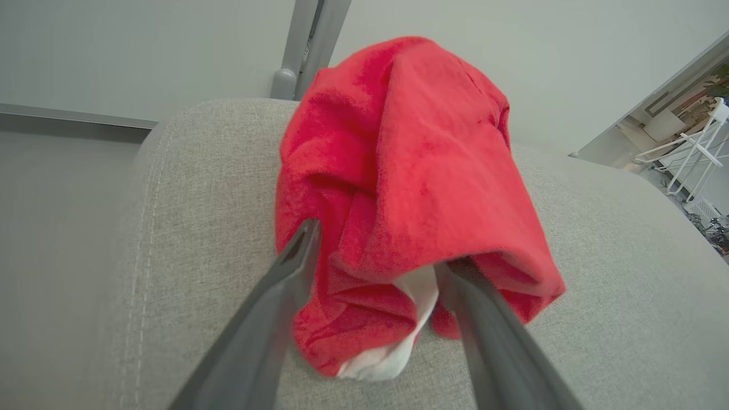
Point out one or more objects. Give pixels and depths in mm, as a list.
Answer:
- clothing [398, 171]: 85 mm

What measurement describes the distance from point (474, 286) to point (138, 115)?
2.078ft

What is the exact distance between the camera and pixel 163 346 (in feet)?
0.417

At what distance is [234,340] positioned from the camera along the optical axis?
62mm

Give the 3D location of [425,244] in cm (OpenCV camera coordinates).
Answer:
(1.7, 1.1, 7.6)

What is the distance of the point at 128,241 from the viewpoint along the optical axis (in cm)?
16.4

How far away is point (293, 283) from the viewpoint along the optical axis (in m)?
0.082

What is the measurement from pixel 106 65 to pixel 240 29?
0.217 metres

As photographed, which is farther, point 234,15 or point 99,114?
point 99,114

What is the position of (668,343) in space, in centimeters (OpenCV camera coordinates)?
(26.4, 12.0, 22.6)

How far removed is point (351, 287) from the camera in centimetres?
10.9

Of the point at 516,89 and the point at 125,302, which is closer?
the point at 125,302

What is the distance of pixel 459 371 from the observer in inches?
5.93

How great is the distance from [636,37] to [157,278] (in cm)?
98.3

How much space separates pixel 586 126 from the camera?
0.861m

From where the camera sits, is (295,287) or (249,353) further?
(295,287)

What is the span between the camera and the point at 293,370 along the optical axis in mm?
128

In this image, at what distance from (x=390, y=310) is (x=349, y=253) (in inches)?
1.48
